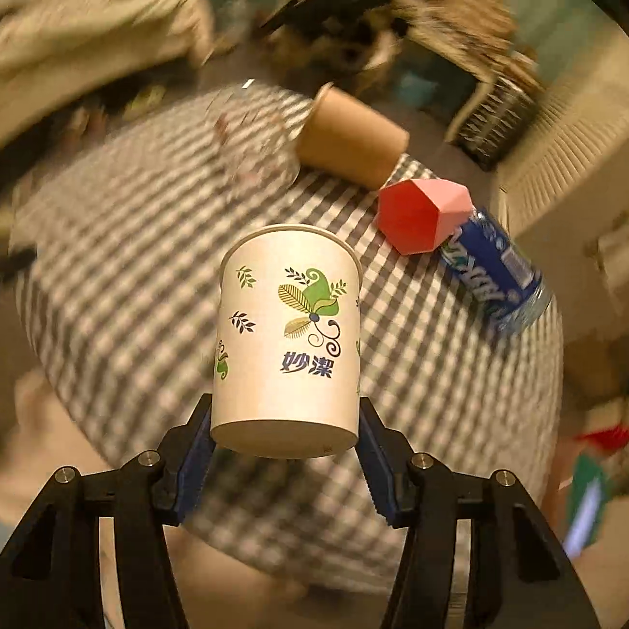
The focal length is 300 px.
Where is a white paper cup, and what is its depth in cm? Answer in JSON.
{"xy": [287, 333], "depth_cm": 9.2}
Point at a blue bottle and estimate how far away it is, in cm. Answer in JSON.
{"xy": [480, 254], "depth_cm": 20.7}
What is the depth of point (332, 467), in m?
0.162
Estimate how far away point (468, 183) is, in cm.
137.0
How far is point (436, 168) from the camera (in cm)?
132.9
